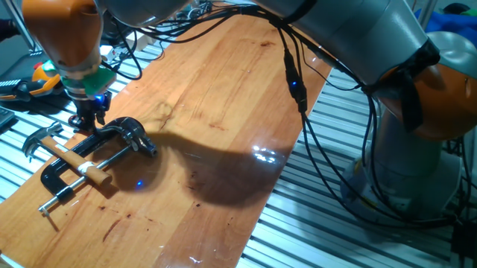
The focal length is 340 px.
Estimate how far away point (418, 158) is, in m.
0.649
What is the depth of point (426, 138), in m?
0.516
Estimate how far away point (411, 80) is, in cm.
48.5
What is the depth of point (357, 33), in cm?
49.0
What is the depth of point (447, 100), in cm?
47.6
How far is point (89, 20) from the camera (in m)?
0.627
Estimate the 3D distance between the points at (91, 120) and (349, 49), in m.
0.667
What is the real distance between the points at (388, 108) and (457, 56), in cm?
11.4
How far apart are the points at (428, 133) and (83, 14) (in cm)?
60.5
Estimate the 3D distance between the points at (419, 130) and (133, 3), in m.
0.478
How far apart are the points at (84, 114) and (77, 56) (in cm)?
22.8
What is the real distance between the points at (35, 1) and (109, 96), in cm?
36.2
